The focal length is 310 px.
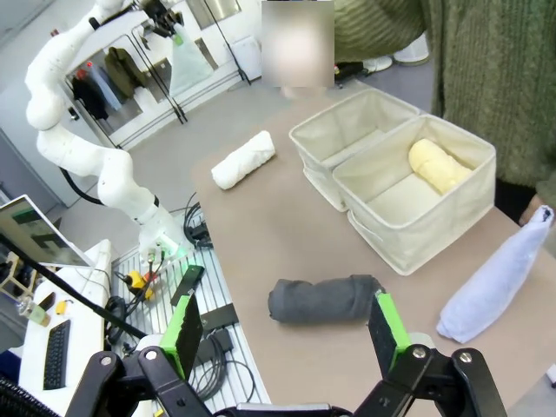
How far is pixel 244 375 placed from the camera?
0.70 metres

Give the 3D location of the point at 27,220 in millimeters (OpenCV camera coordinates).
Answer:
(-845, 15, 820)

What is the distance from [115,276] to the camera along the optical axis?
114.3 centimetres

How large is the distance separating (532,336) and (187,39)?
1112mm

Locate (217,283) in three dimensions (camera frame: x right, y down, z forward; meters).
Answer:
(-0.186, 0.207, 0.937)

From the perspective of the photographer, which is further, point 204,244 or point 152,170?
point 152,170

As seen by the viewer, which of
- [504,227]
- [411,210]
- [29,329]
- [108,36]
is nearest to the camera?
[504,227]

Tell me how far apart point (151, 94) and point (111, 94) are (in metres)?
0.58

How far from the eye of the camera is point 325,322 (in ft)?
1.86

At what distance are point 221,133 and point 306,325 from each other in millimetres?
3039

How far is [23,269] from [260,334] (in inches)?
130.36

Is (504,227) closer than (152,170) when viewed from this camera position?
Yes

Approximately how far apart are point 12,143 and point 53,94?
434.5 centimetres

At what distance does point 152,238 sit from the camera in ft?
3.40

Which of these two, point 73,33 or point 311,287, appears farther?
point 73,33

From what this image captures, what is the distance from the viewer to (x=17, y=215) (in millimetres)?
814

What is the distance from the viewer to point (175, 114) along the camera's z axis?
424.2 cm

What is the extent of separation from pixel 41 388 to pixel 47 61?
109.0cm

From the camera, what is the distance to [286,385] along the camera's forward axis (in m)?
0.51

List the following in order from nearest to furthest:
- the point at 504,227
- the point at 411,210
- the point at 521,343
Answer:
the point at 521,343 → the point at 504,227 → the point at 411,210

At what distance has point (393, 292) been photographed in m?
0.56

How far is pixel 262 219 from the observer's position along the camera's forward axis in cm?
82.6

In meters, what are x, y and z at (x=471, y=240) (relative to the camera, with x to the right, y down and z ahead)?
(0.388, 0.049, 0.551)
